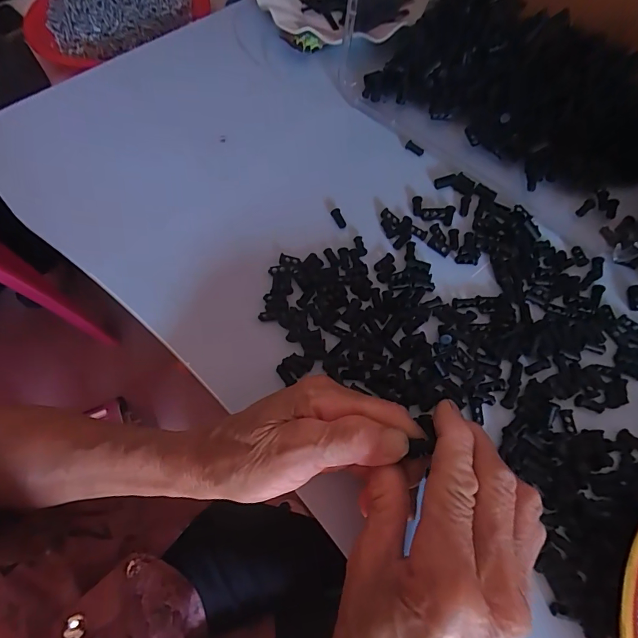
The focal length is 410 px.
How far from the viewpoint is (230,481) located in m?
0.192

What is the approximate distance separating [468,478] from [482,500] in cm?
1.0

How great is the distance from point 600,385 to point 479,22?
1.079 ft

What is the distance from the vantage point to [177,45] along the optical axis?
1.362 feet

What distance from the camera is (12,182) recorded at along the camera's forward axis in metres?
0.464

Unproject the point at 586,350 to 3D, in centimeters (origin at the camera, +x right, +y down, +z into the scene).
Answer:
(18.4, 2.1, 27.8)

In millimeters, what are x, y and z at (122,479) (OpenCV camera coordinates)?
(-114, 93, 235)

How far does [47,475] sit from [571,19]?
1.745ft

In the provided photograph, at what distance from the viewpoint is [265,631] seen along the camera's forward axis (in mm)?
345

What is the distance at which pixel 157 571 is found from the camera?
1.066 ft

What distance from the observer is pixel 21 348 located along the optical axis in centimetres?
111.6

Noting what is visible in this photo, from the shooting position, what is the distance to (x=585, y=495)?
0.238 m

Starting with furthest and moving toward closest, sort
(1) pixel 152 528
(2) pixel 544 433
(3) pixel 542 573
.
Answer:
(1) pixel 152 528 → (2) pixel 544 433 → (3) pixel 542 573

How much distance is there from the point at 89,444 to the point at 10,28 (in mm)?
624

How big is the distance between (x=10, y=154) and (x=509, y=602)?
569 mm

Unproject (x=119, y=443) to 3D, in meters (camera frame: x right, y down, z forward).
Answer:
(-0.117, 0.073, 0.237)

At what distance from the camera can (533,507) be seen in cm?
18.1

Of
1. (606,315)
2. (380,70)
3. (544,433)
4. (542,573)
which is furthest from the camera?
(380,70)

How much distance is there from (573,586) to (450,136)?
337 millimetres

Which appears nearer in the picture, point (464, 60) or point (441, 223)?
point (441, 223)

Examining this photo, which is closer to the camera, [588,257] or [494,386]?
[494,386]

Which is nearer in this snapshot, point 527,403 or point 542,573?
point 542,573

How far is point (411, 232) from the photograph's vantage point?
0.322 metres
